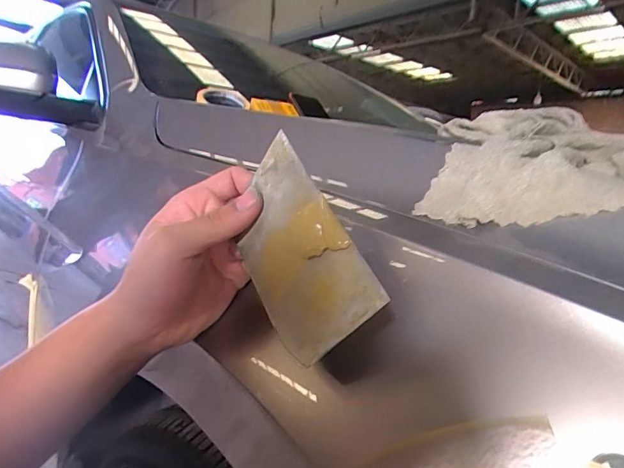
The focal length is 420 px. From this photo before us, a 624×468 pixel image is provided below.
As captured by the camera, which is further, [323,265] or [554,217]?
[554,217]

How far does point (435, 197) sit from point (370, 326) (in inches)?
4.71

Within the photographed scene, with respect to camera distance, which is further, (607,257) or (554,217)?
(554,217)

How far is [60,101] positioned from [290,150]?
67.6 centimetres

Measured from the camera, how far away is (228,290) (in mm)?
327

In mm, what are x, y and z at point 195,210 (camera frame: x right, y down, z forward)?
(-79, -16, 298)

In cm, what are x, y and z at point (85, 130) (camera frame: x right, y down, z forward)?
(-41.7, -19.2, 82.3)

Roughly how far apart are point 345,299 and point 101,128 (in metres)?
0.739

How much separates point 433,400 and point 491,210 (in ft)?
0.451

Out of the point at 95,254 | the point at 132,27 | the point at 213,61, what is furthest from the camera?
the point at 213,61

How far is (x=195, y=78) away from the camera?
144.3 centimetres

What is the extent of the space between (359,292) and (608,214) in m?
0.182

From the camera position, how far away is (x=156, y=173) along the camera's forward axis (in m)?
0.632

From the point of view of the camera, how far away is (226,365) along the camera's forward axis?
0.315 metres

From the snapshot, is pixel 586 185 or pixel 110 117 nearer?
pixel 586 185

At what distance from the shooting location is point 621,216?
26.1cm

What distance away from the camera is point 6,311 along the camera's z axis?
6.083ft

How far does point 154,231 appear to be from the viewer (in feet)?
0.926

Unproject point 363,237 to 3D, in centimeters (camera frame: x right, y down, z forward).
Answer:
(3.8, 0.3, 30.5)

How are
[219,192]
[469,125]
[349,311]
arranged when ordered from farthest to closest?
[469,125], [219,192], [349,311]

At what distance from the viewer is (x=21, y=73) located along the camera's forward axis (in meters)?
0.789

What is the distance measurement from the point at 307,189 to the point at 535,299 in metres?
0.149

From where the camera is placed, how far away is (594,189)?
0.270 metres
